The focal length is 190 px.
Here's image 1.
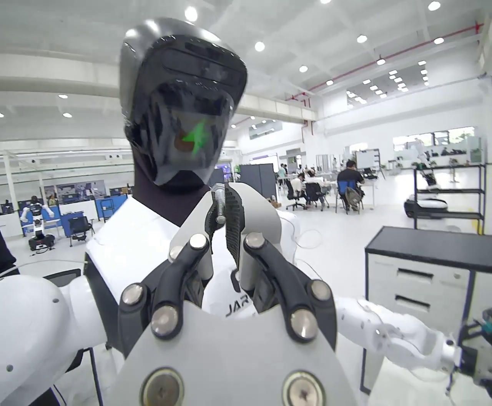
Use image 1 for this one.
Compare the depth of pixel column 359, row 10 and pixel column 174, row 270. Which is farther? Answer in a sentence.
Pixel column 359, row 10 is farther.
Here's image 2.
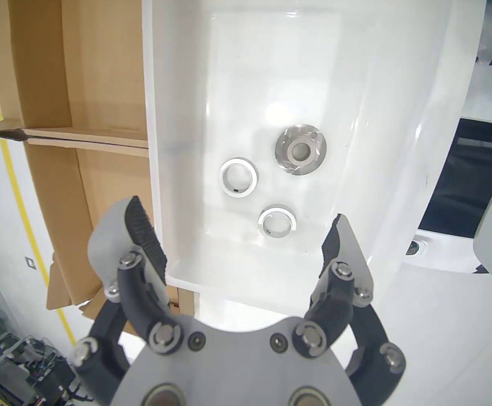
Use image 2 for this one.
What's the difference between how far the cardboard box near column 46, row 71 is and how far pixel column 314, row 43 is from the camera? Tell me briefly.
0.03 m farther.
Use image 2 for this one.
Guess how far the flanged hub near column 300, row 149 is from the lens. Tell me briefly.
Close to 0.21 m.
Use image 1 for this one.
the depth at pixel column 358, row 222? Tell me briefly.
Somewhere near 3.78 m.
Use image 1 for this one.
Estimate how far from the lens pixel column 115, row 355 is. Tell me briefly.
About 1.53 m from the camera.
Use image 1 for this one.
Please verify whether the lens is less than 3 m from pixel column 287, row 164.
no
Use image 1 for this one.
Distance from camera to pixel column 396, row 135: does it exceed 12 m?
no
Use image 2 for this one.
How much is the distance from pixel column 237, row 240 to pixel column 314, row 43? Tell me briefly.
roughly 0.25 m
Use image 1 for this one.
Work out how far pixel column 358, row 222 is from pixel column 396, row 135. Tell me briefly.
~3.40 m
